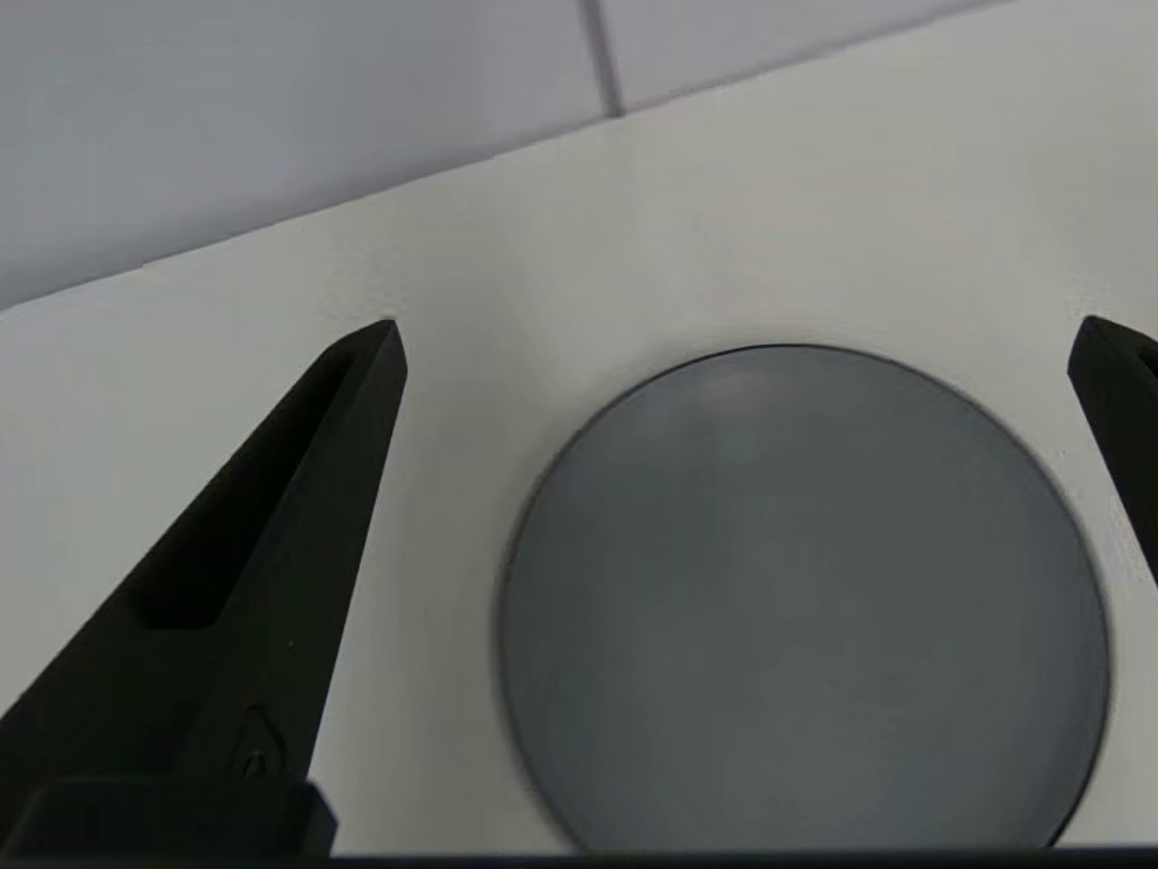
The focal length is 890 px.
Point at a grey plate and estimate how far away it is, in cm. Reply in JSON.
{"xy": [807, 640], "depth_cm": 33.8}
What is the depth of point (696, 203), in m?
0.462
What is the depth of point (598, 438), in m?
0.375
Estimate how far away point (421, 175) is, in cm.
50.4
